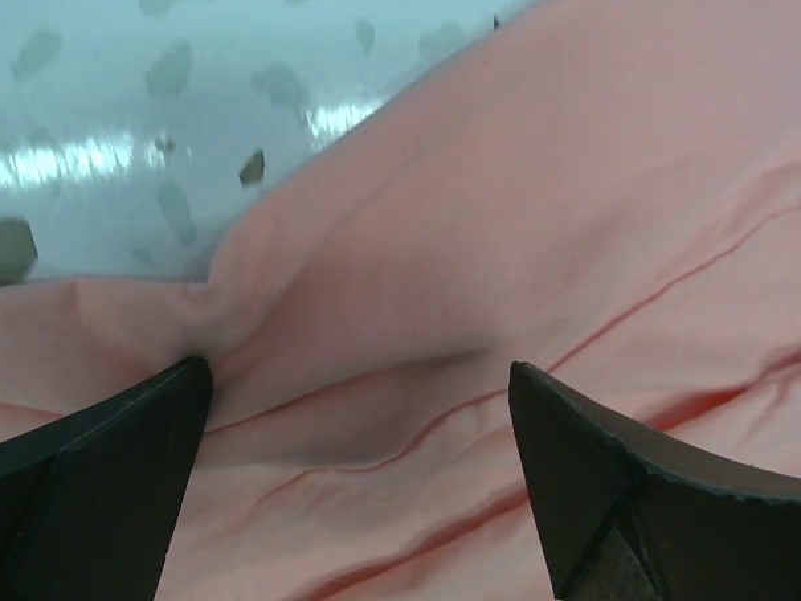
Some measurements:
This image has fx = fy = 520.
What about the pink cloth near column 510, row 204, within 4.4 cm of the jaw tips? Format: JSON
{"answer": false}
